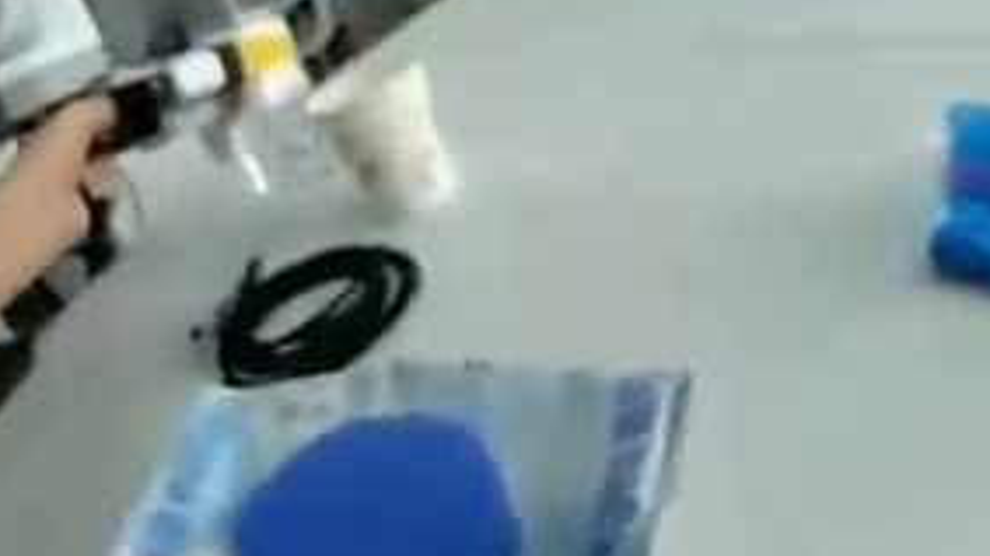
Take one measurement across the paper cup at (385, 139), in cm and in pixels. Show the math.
Real size ~ 5.4 cm
Edges: (340, 154), (434, 125)
Apparent size = sqrt((434 - 340)**2 + (154 - 125)**2) = 98 px
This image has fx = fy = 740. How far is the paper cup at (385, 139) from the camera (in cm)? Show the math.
Distance = focal length * real size / apparent size = 740 * 5.4 / 98 = 40.8 cm
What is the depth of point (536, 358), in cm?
28.5
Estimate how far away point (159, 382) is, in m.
0.38
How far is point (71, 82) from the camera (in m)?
0.30
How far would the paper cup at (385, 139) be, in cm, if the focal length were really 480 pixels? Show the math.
Distance = focal length * real size / apparent size = 480 * 5.4 / 98 = 26.4 cm
